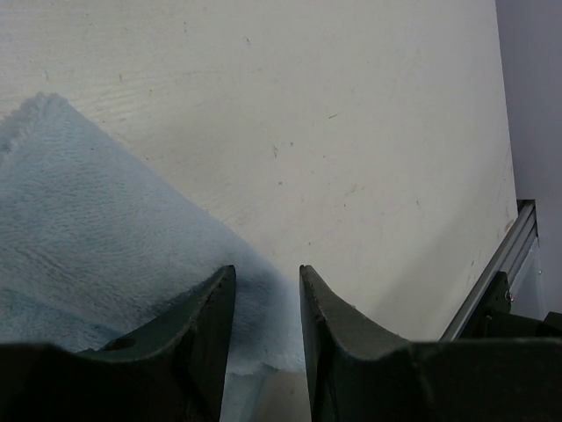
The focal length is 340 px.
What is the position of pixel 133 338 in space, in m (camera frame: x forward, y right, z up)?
(0.076, -0.034, -0.028)

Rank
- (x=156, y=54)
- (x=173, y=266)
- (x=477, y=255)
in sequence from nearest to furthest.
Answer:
(x=173, y=266), (x=156, y=54), (x=477, y=255)

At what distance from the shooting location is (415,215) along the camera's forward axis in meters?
0.336

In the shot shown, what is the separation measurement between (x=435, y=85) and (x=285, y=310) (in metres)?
0.308

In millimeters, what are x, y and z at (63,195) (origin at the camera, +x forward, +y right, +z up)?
(113, -74, 6)

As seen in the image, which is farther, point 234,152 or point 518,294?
point 518,294

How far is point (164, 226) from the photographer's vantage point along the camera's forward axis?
0.134 meters

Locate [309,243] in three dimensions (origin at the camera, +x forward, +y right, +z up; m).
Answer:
(0.238, 0.016, -0.020)

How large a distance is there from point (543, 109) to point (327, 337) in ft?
2.073

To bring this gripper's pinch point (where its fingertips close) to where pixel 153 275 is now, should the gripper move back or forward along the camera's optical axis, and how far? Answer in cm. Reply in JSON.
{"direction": "back", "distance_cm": 2.0}

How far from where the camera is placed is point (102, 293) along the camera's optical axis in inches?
4.67

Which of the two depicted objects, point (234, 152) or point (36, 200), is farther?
point (234, 152)

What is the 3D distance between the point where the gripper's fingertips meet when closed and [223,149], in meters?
0.078

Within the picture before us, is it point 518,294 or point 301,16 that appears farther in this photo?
point 518,294

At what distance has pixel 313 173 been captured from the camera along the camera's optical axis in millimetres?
239

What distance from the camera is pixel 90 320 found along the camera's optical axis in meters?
0.118

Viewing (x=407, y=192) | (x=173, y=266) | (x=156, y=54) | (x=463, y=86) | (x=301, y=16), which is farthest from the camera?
(x=463, y=86)

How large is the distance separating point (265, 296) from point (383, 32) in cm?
25.1

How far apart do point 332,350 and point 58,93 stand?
0.146 m

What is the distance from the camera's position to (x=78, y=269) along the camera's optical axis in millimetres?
114

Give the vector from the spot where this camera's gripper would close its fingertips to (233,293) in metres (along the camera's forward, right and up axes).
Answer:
(-0.009, -0.014, -0.008)

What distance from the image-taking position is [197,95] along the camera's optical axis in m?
0.179

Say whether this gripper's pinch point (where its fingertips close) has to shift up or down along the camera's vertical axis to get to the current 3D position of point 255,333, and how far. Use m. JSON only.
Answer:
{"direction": "down", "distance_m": 0.031}

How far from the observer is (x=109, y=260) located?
11.9 cm

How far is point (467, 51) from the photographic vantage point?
41.1 centimetres

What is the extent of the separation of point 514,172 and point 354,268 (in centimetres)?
49.5

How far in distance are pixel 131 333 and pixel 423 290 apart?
1.079 ft
